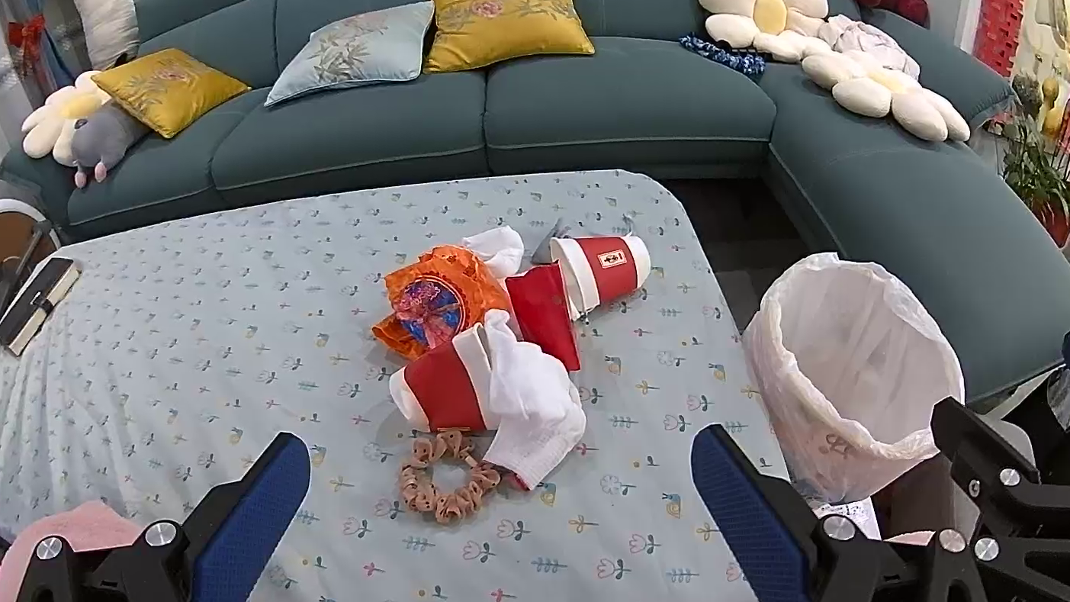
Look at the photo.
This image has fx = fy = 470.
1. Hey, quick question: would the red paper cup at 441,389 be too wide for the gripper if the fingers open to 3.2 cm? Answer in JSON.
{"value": true}
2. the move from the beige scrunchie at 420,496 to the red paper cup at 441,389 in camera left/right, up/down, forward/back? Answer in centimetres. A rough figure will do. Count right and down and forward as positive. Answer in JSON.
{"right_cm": 1, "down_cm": -8, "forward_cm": 4}
